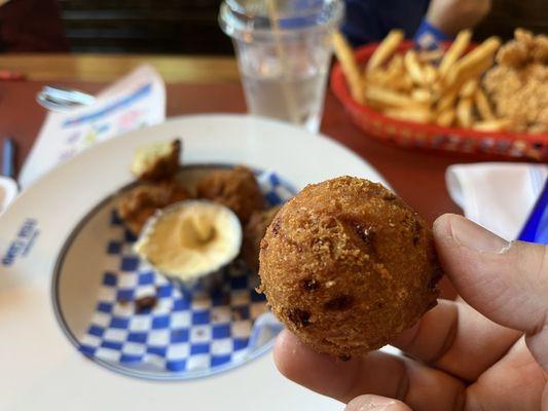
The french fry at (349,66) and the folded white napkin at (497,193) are two hundred three millimetres apart.
